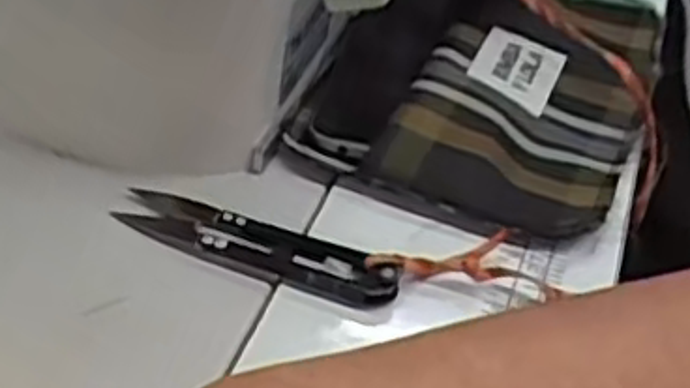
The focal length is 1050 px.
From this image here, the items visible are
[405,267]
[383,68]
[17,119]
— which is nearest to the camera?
[405,267]

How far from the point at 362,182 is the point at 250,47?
0.066 meters

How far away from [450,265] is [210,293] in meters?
0.082

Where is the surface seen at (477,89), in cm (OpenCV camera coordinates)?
(5.4, -4.3, 43.9)

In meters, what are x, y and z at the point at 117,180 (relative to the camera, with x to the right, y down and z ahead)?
(-0.085, -0.005, 0.387)

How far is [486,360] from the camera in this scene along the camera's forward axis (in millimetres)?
271

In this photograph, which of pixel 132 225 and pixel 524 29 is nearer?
pixel 132 225

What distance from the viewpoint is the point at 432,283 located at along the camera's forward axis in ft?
1.179

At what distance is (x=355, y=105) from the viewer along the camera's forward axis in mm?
443

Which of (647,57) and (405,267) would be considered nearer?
(405,267)

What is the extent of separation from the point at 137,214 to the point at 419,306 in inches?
4.13

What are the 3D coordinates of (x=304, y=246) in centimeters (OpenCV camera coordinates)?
(-1.4, 1.8, 36.4)

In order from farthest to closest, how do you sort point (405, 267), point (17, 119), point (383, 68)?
point (383, 68)
point (17, 119)
point (405, 267)

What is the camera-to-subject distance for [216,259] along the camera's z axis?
0.357 metres

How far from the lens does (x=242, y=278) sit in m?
0.355

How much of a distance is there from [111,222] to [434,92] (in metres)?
0.142

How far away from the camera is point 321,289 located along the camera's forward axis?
0.349 meters

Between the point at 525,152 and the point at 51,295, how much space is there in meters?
0.196

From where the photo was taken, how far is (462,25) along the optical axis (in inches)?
18.50

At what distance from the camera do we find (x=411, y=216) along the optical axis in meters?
0.390

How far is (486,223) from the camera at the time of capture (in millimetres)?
383

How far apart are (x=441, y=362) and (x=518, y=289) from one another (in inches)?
4.12

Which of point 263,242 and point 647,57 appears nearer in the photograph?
point 263,242
